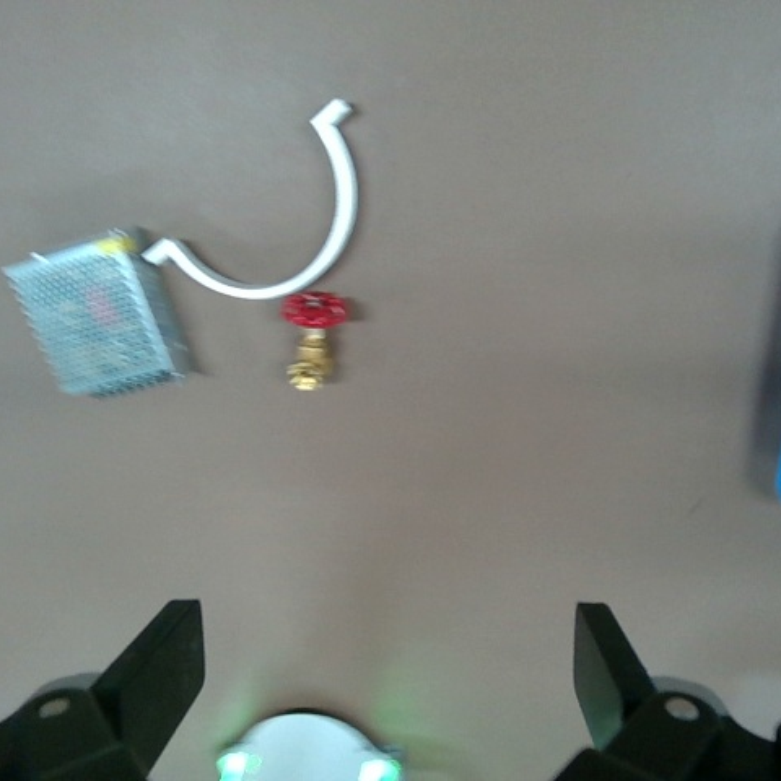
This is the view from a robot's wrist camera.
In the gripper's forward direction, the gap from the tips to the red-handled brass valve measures 33 cm.
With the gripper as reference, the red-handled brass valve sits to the left.
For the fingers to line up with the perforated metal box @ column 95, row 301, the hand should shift 26 cm left.
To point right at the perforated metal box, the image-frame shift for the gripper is up.
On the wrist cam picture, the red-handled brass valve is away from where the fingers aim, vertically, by 10 cm up.
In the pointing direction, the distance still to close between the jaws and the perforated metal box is 34 cm.
